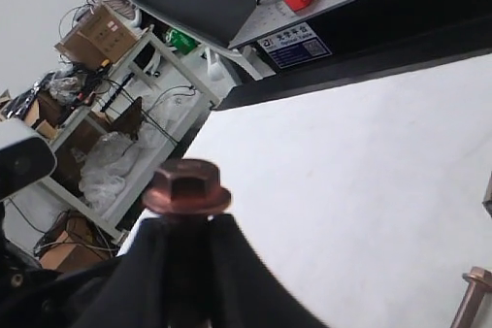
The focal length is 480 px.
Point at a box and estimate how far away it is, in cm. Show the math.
Location: (100, 37)
Edge pixels: (79, 60), (119, 20)
Size in pixels = √((119 - 79)² + (60 - 20)²) = 57 px
Real size ≈ 26.3 cm
Depth = focal length · real size / size in pixels = 480 · 26.3 / 57 = 221.5 cm
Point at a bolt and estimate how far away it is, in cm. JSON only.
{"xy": [467, 311], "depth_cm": 29.2}
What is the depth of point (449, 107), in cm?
42.3
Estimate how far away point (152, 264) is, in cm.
9.6
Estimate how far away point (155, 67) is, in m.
3.006
